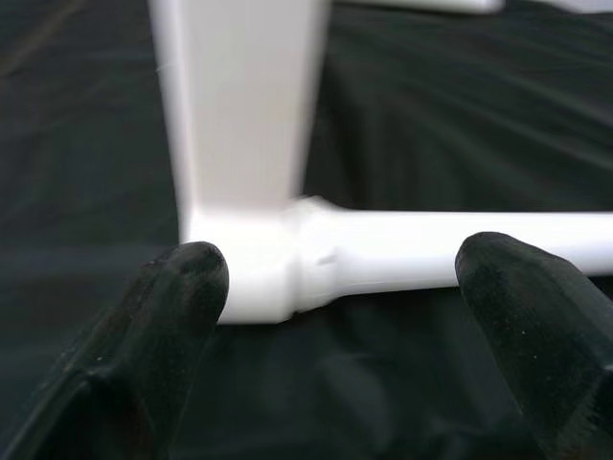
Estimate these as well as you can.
Checking: how far is the point at (322,266) from my camera right now? Use millimeters. Just the number.

140

Compare the joint at (288,268) with the point at (578,310): which one is closer to the camera?

point at (578,310)

Depth check: which is nearer the camera, the point at (276,378) or the point at (152,321)?

point at (152,321)

